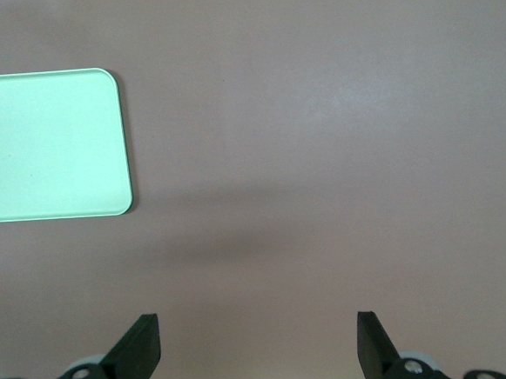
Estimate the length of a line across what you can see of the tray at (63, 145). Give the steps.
Real span ≈ 26.7 cm
Opposite edges: (58, 71), (66, 217)
Span in the image = sqrt((66 - 58)^2 + (217 - 71)^2) = 146 px
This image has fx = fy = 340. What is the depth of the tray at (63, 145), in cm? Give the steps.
Distance = focal length * real span / span in the image = 340 * 26.7 / 146 = 62.2 cm
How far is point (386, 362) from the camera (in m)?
0.113
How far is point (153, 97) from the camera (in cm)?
60.0
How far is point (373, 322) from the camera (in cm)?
13.4
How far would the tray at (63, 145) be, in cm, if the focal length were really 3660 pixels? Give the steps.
Distance = focal length * real span / span in the image = 3660 * 26.7 / 146 = 669.3 cm
